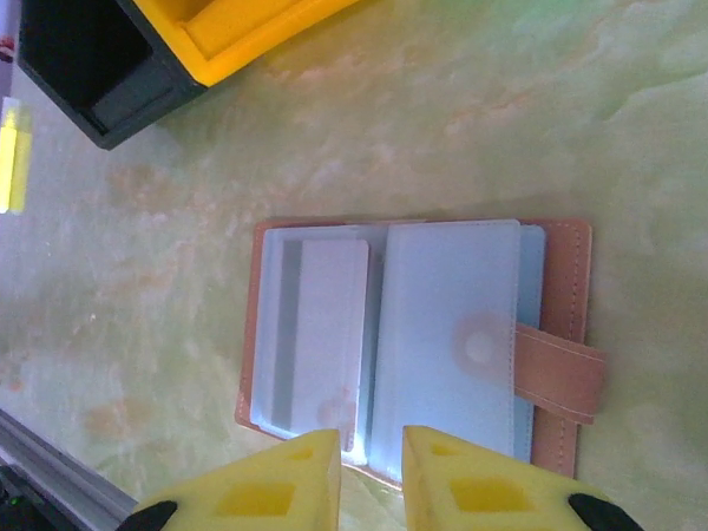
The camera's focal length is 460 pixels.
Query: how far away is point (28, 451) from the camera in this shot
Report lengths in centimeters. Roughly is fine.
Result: 45 centimeters
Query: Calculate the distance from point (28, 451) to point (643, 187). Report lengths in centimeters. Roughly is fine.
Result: 56 centimeters
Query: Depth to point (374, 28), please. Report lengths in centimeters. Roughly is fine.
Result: 21 centimeters
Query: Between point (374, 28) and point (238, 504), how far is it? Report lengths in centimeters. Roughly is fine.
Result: 20 centimeters
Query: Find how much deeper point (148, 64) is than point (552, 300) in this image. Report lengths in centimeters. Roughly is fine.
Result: 10 centimeters
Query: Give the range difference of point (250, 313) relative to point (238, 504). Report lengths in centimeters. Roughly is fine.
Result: 17 centimeters
